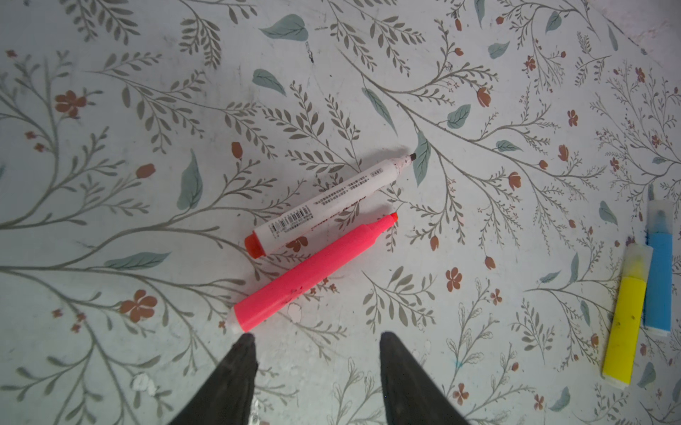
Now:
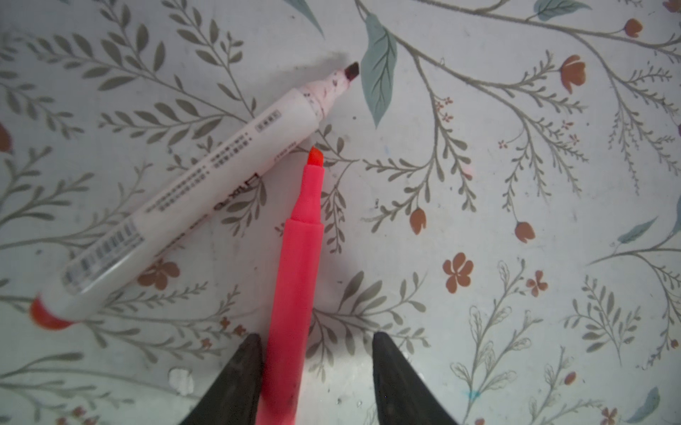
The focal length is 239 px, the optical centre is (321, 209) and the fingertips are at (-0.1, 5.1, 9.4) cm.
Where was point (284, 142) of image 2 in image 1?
[380, 185]
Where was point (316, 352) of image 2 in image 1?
[372, 312]
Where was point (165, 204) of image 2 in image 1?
[325, 202]
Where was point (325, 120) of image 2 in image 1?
[396, 178]
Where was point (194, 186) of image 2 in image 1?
[340, 196]
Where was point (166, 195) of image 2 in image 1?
[325, 197]
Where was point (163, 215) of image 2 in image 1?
[324, 207]
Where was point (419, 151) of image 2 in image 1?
[438, 204]
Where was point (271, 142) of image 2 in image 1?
[375, 183]
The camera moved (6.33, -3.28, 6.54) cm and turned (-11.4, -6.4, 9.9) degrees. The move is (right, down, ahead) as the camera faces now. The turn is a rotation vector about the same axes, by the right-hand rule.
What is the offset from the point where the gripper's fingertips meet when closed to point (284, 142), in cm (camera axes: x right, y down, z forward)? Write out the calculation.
Same point in image 1: (380, 185)
Lens distortion: small
Corrected for the turn = (380, 185) rotated by (11.4, 6.4, -9.9) degrees = (403, 120)
Parallax in x = 403 − 284 = 119 px
Pixels from centre = 403 − 321 = 82 px
Depth = (focal length × move right − pixels from centre × move ahead) ÷ parallax = (239 × 6.33 − 82 × 6.54) ÷ 119 = (1512.87 − 536.28) ÷ 119 = 976.59 ÷ 119 = 8.2 cm
Right of the camera = (x − centre x) × depth ÷ focal length = (284 − 321) × 8.2 ÷ 239 = -1.3 cm
Down from the camera = (y − centre y) × depth ÷ focal length = (142 − 209) × 8.2 ÷ 239 = -2.3 cm
Offset = (right, down, depth) − fingertips = (-1.3, -2.3, 8.2) − (-0.1, 5.1, 9.4) = (-1.2, -7.4, -1.2) cm
Would closing now pinch that exact spot? no
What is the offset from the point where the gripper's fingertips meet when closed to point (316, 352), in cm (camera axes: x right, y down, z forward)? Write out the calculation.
Same point in image 1: (372, 312)
Lens distortion: small
Corrected for the turn = (372, 312) rotated by (11.4, 6.4, -9.9) degrees = (409, 250)
Parallax in y = 250 − 352 = -102 px
Pixels from centre = 250 − 209 = 41 px
Depth = (focal length × move down − pixels from centre × move ahead) ÷ parallax = (239 × (-3.28) − 41 × 6.54) ÷ (-102) = (-783.92 − 268.14) ÷ (-102) = -1052.06 ÷ (-102) = 10.3 cm
Right of the camera ≈ -0.2 cm
Down from the camera ≈ 5.8 cm
Offset = (right, down, depth) − fingertips = (-0.2, 5.8, 10.3) − (-0.1, 5.1, 9.4) = (-0.1, 0.7, 0.9) cm
Would closing now pinch that exact spot? maybe
